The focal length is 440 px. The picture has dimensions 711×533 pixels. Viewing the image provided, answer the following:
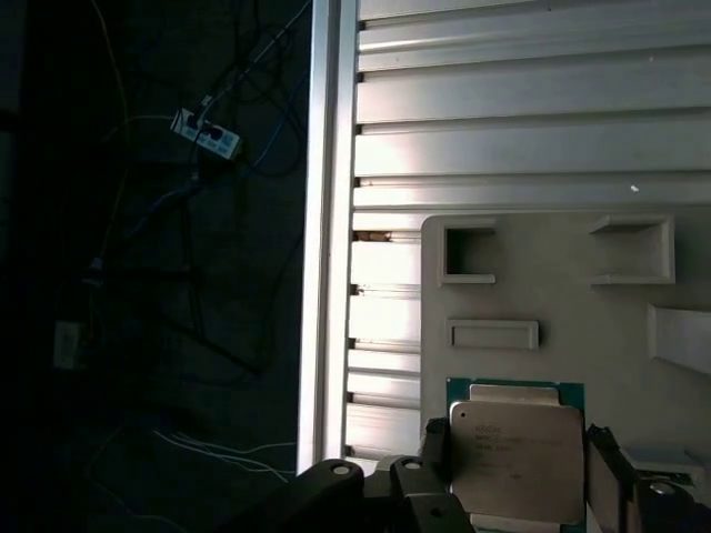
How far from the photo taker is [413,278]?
0.305 meters

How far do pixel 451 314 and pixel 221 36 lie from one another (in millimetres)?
1241

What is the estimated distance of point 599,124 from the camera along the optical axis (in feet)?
0.901

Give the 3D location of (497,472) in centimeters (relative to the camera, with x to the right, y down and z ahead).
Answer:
(4.4, 6.1, 13.6)

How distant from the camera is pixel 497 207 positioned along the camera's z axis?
11.66 inches

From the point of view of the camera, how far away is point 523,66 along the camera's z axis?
0.292 meters

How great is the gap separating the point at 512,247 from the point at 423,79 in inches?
5.43

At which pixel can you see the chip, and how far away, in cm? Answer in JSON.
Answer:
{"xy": [517, 456], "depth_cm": 13.6}

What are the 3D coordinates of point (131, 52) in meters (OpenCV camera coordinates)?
(-0.668, -0.669, 1.311)

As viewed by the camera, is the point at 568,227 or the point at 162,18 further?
the point at 162,18

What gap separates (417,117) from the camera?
0.312m

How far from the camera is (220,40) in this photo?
121.6cm

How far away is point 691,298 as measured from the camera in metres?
0.244

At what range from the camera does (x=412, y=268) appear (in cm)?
30.6

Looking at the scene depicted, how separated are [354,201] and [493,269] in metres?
0.111

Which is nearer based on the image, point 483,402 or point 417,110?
point 483,402

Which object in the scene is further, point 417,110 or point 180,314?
point 180,314

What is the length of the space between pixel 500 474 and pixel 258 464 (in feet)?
3.728
